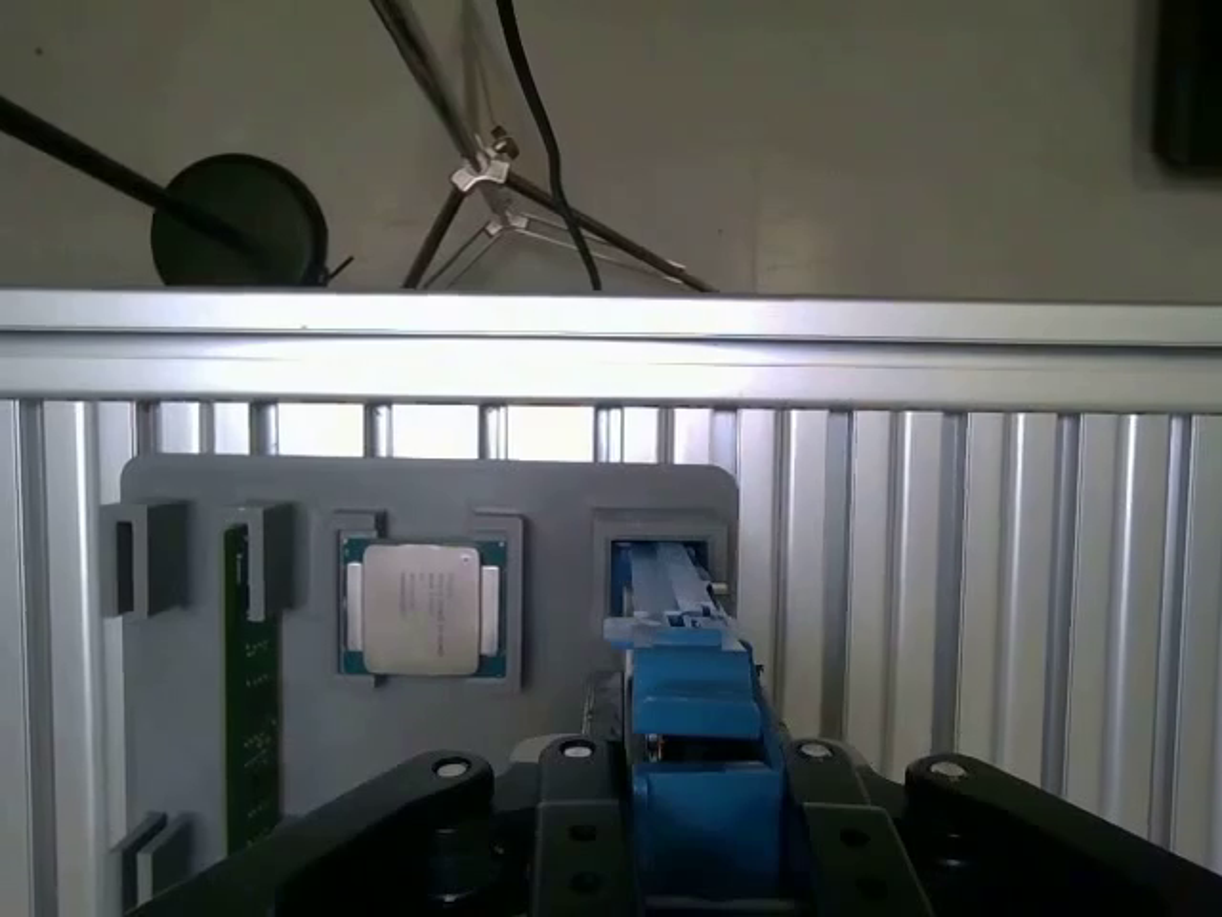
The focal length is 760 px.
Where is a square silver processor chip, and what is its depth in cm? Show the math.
Pixel: (422, 587)
Endpoints: (421, 545), (421, 673)
Size in the image = 673 - 545 = 128 px
Real size: about 4.1 cm
Distance from the camera = focal length * real size / size in the image = 760 * 4.1 / 128 = 24.3 cm
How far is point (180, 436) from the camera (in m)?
0.258
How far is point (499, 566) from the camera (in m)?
0.238
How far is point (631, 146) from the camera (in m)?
1.057
